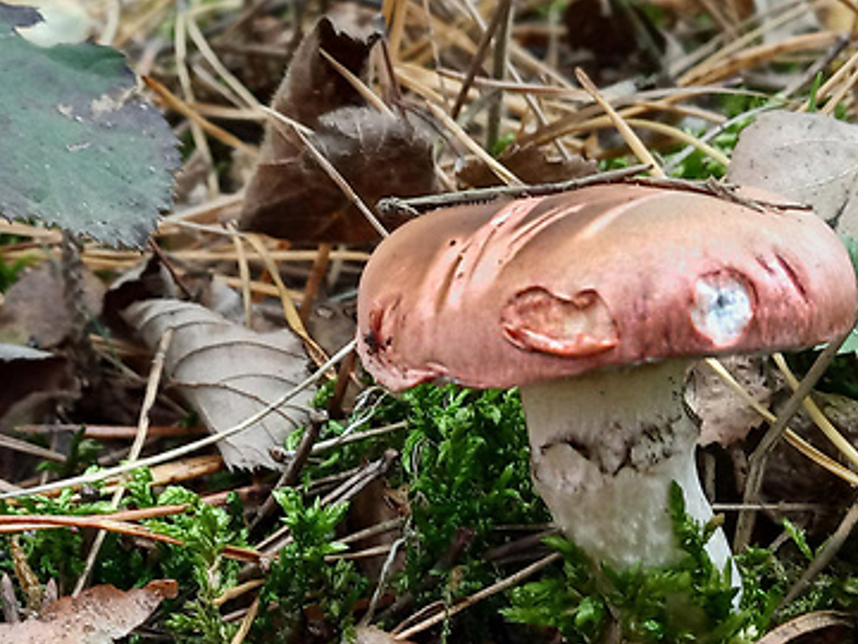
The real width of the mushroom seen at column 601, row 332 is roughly 57mm.
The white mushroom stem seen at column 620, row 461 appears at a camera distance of 189mm.
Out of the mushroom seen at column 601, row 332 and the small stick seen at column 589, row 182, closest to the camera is the mushroom.
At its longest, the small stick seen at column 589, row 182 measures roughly 57mm.
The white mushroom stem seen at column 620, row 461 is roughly 22mm across.
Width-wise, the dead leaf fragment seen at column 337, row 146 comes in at 36mm.
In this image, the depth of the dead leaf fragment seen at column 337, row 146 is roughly 248mm.
